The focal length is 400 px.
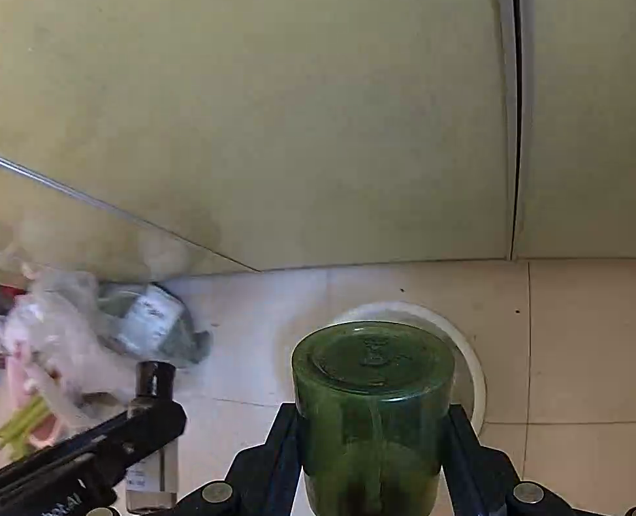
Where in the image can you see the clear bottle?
[150, 480]

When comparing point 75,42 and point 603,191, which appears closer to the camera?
point 75,42

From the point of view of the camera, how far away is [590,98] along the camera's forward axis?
178mm

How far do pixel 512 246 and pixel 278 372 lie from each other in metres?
0.372

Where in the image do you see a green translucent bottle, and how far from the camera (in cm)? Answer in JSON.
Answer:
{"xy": [372, 408], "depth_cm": 9.0}

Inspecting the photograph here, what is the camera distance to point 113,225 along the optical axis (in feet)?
1.392

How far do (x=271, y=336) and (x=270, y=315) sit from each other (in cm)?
3.3

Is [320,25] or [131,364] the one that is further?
[131,364]

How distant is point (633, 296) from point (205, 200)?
0.510 metres

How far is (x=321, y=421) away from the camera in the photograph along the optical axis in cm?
9.7

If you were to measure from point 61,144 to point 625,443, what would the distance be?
2.176 feet

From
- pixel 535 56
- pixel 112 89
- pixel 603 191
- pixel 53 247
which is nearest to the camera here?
pixel 535 56

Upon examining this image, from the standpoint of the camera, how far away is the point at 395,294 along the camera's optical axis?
1.743 ft

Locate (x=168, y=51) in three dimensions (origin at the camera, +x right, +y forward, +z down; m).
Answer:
(-0.081, 0.184, -0.112)

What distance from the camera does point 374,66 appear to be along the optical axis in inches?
7.70

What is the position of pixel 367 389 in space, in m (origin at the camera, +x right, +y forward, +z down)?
(0.012, 0.093, 0.032)

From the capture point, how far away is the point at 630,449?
34.2 cm

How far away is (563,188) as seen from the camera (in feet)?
0.940

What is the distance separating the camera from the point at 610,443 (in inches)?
14.05
